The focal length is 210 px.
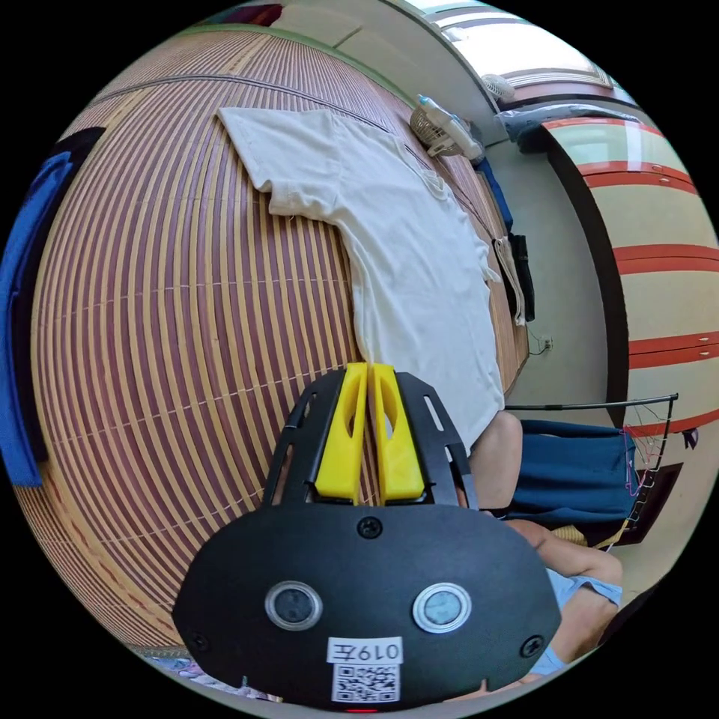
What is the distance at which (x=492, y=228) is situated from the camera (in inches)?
40.46

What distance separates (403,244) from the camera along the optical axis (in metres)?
0.301

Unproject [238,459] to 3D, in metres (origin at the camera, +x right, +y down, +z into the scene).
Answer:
(-0.103, 0.077, 0.148)

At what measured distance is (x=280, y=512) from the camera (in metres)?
0.050

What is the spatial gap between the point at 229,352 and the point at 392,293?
0.211m

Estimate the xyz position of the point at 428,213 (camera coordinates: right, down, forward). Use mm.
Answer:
(141, -330, 378)

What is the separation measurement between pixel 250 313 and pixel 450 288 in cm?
41.8

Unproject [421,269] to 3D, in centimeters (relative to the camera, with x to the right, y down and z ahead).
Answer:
(10.2, -16.8, 33.9)

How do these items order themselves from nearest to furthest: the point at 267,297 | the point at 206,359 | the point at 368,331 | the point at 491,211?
1. the point at 206,359
2. the point at 267,297
3. the point at 368,331
4. the point at 491,211

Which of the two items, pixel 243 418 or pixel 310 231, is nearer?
pixel 243 418

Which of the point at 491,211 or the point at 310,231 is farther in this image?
the point at 491,211

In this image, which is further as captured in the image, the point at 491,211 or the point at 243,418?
the point at 491,211

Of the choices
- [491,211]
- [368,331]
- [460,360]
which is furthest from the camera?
[491,211]

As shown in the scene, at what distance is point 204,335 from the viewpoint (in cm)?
13.6

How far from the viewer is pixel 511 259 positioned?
34.70 inches

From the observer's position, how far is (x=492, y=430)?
63.9 centimetres

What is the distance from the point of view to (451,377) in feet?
1.379

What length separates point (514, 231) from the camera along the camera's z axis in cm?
138.6

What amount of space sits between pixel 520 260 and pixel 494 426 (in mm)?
890

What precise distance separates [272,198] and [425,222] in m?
0.330

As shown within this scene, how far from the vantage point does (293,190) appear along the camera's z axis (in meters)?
0.156

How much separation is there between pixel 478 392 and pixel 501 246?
3.010ft

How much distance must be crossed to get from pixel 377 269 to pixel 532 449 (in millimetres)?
1460
